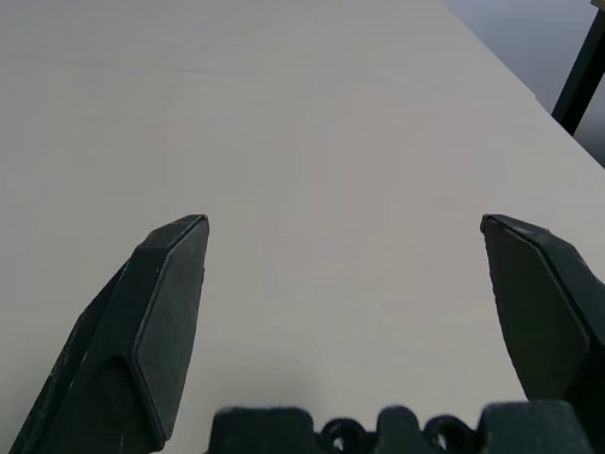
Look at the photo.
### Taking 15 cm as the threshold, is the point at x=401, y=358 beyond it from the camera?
Yes.

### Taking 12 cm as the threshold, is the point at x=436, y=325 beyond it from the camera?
Yes.

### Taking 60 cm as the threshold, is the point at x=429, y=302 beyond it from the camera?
No.

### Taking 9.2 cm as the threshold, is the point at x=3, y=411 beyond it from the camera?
Yes.

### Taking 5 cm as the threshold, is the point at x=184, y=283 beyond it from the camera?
Yes.

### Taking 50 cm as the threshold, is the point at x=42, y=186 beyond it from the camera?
No.

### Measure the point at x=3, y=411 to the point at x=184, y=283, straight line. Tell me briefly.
Somewhere around 13.0 cm.

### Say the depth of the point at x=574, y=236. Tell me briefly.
Looks like 29.9 cm.

